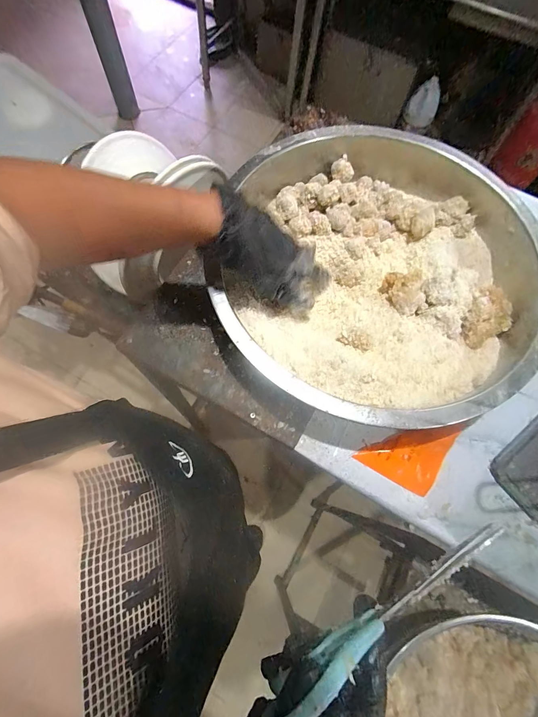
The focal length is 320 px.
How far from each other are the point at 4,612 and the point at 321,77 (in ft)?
7.965

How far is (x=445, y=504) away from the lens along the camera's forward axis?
34.3 centimetres

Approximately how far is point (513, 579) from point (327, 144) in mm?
540

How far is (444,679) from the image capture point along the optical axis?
347 millimetres

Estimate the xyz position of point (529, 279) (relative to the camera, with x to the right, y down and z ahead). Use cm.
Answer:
(29.8, -8.9, 38.1)

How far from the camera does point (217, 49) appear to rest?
6.738ft

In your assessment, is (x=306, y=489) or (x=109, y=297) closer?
(x=109, y=297)

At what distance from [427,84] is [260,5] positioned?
1.055m

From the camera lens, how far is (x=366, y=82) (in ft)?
5.693

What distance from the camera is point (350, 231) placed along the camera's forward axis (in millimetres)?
432

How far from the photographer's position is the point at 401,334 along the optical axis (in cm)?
33.6

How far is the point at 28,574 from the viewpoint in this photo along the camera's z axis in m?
0.132

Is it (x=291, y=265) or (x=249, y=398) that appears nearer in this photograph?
(x=291, y=265)

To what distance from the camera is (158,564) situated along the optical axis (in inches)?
7.33

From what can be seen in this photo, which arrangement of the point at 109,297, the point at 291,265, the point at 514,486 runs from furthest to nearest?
the point at 109,297
the point at 514,486
the point at 291,265

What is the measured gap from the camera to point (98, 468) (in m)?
0.173

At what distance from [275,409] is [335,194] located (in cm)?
29.1

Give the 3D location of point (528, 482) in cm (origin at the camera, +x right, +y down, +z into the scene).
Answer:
(27.8, 13.5, 34.8)

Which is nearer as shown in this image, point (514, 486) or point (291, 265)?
point (291, 265)

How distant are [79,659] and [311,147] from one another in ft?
1.712

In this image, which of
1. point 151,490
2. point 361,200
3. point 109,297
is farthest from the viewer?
point 109,297

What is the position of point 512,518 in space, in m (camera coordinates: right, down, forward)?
(0.259, 0.171, 0.343)

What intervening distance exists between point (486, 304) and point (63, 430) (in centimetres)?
41.1
